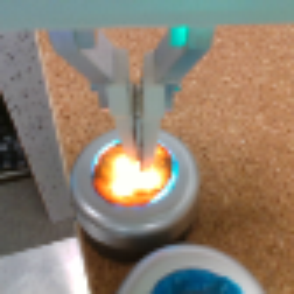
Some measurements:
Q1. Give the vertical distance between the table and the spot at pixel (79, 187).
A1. approx. 0.036 m

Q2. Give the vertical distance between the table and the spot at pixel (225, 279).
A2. approx. 0.043 m

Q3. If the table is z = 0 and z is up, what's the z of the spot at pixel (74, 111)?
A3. approx. 0.000 m

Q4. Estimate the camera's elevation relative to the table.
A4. approx. 0.191 m

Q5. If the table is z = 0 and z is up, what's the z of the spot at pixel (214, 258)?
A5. approx. 0.038 m

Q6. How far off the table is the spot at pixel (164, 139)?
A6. approx. 0.040 m

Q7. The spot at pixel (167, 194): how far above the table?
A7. approx. 0.039 m

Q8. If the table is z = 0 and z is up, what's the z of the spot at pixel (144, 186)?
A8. approx. 0.041 m

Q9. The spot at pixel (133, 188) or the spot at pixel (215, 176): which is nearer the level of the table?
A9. the spot at pixel (215, 176)

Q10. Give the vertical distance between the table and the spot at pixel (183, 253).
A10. approx. 0.038 m

